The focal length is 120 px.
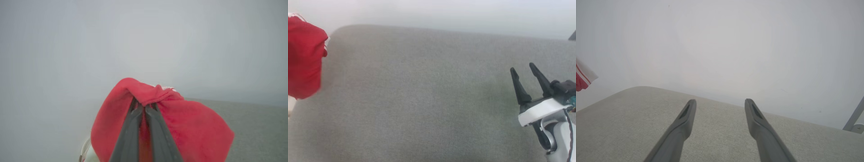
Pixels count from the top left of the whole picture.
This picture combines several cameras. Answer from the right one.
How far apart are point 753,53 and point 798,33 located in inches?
6.11

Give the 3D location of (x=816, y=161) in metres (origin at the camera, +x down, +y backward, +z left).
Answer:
(0.167, -0.241, -0.199)

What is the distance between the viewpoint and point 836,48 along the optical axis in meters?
0.368

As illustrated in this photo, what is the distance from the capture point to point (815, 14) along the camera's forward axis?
1.159 feet

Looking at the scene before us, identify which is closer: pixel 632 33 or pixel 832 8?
pixel 832 8

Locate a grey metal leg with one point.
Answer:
(857, 111)

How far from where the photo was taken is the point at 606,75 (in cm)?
86.1

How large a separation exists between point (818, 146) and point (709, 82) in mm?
463

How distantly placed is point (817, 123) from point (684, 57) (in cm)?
66.2

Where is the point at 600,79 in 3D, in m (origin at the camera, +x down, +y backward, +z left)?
(-0.010, -0.813, 0.853)

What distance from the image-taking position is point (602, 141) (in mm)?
286

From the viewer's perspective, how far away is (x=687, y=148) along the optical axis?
26.6cm

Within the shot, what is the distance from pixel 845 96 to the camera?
1.367 feet

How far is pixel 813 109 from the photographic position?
0.479 m

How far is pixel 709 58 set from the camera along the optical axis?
21.67 inches

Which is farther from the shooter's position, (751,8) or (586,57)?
(586,57)

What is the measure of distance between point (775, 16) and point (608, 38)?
96.5 centimetres

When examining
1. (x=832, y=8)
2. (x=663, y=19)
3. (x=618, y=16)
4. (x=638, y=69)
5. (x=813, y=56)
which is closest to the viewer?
(x=832, y=8)
